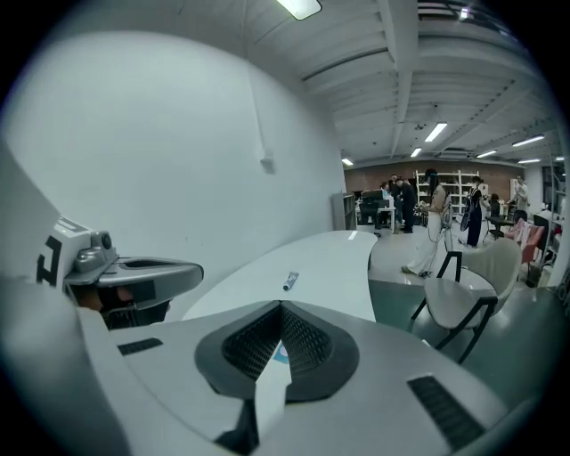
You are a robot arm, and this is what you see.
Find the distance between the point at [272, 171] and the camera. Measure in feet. 2.7 ft
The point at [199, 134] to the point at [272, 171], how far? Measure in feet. 1.5 ft
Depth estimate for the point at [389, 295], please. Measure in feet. 3.7 ft
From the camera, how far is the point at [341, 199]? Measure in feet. 4.9 ft
